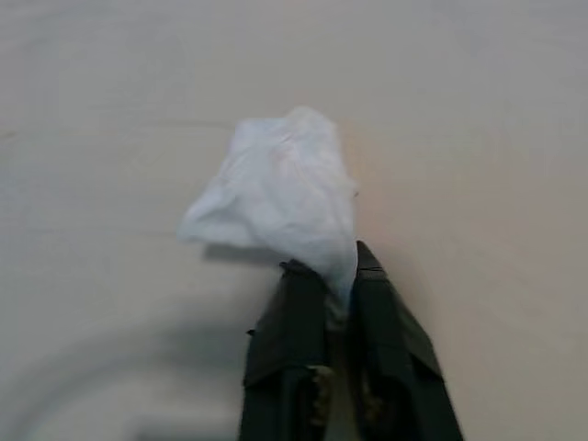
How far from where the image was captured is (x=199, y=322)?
94mm

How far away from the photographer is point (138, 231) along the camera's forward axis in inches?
4.27

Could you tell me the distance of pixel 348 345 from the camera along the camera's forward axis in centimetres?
7.3

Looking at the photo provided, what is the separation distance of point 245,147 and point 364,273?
0.135 feet

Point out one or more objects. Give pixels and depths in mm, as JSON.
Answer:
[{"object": "crumpled white tissue", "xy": [277, 195], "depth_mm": 94}]

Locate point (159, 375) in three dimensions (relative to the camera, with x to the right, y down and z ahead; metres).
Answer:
(-0.032, 0.039, 0.090)

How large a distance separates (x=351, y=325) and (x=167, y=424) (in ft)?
0.167

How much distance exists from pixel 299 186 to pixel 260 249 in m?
0.019

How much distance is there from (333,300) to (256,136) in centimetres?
4.4

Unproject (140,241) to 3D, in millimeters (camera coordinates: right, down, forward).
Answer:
(-44, 7, 107)

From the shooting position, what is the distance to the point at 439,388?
62 mm

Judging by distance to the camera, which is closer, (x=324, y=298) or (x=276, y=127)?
(x=324, y=298)

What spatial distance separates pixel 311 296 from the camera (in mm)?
71

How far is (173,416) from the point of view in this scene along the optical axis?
0.285 ft

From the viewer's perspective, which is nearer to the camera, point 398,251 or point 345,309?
point 345,309

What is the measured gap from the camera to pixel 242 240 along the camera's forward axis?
8.9 cm

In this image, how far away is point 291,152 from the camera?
0.299 feet

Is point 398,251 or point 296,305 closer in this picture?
point 296,305
